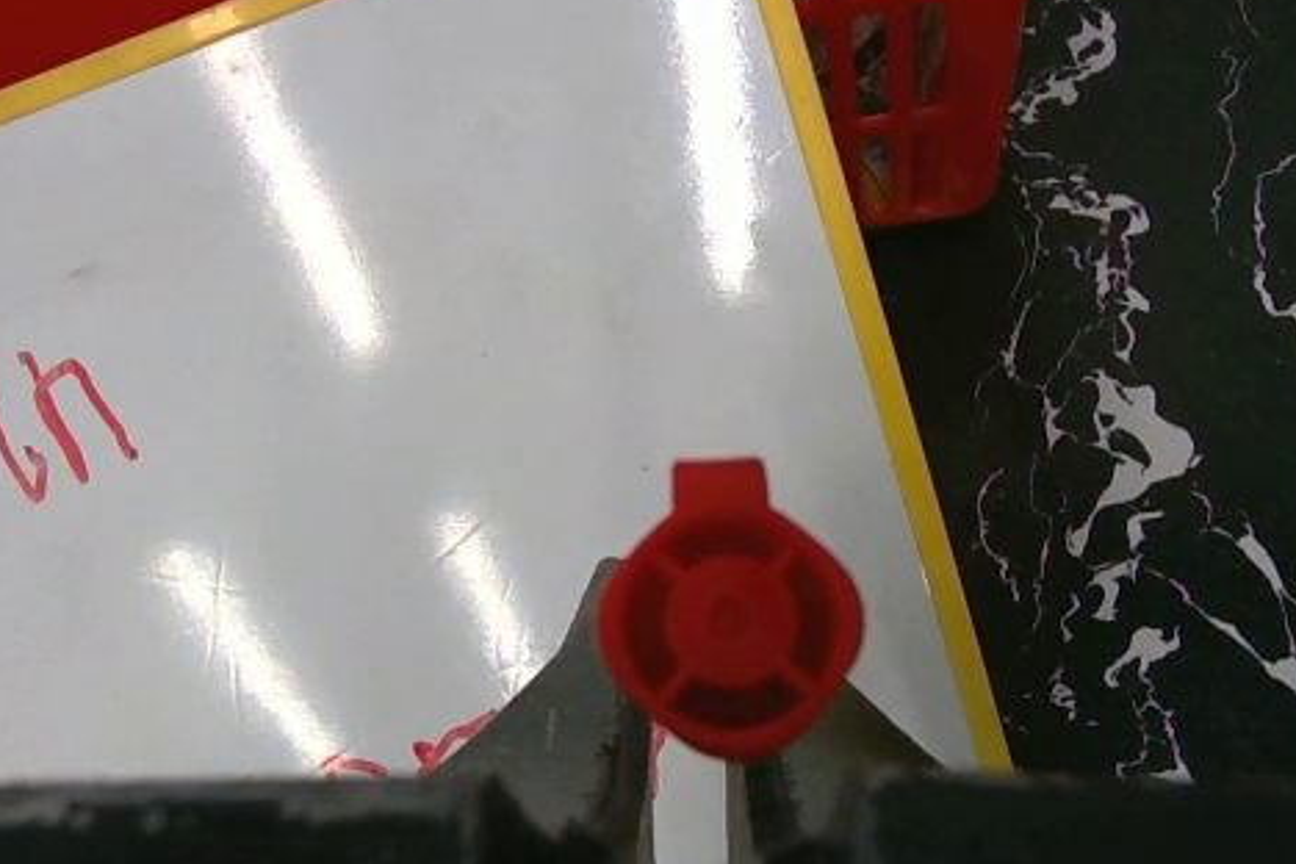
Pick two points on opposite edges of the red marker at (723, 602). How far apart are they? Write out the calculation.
Actual size ≈ 1.5 cm
Endpoints: (635, 551), (846, 674)
Size in pixels = √((846 - 635)² + (674 - 551)²) = 244 px
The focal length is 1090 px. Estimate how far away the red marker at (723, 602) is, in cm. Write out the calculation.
Depth = focal length × actual size / size in pixels = 1090 × 1.5 / 244 = 6.7 cm
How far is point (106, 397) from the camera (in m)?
0.215
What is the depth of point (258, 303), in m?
0.207
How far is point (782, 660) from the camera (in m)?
0.065
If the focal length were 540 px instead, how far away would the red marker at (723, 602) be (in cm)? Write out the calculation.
Depth = focal length × actual size / size in pixels = 540 × 1.5 / 244 = 3.3 cm
